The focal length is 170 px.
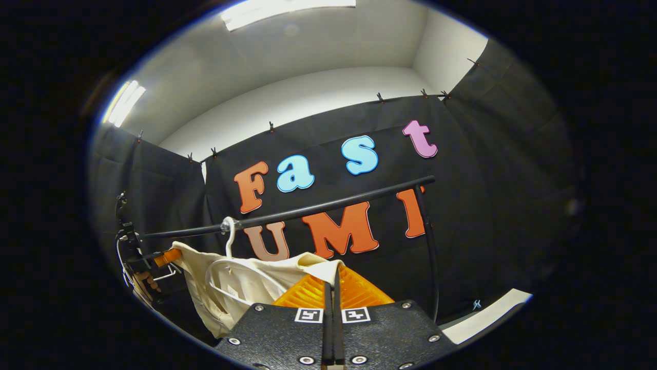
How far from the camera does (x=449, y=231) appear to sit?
704 millimetres

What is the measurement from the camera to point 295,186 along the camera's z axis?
91.3cm

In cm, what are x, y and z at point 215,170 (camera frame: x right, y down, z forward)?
(-91.2, -16.7, 108.4)

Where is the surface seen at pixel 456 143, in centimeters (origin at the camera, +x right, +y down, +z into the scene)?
(88.3, -35.7, 83.9)

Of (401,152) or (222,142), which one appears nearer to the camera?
(401,152)

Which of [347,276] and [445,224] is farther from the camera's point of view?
[445,224]

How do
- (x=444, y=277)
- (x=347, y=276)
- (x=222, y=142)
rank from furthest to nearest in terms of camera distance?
1. (x=222, y=142)
2. (x=444, y=277)
3. (x=347, y=276)

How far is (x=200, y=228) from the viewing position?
0.262 meters

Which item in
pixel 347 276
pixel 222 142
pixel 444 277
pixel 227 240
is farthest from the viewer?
pixel 222 142

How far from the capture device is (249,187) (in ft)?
3.219

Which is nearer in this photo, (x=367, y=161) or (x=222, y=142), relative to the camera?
(x=367, y=161)

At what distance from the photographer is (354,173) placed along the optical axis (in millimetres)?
881

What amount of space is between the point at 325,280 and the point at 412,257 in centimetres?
79.7

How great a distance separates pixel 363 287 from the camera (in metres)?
0.094

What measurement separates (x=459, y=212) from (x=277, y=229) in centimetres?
104.8

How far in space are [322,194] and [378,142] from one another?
0.490 metres

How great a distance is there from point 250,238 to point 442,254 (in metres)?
1.127

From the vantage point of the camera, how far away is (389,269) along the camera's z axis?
70.0 centimetres

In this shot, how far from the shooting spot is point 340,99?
1186mm

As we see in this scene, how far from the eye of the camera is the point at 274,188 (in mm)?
939

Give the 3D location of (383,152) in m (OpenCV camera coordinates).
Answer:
(0.320, -0.241, 0.901)

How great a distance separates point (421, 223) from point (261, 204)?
912 millimetres

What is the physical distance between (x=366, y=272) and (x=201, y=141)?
186.0cm
